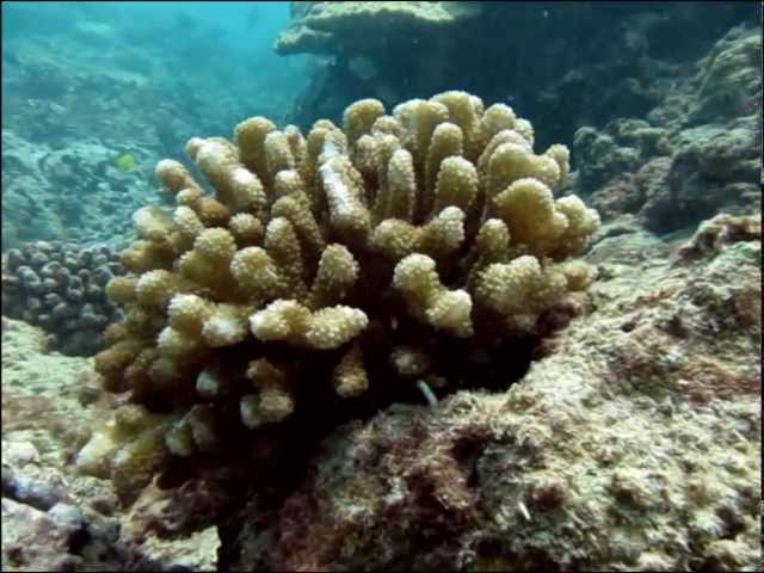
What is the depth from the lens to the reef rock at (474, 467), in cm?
31.3
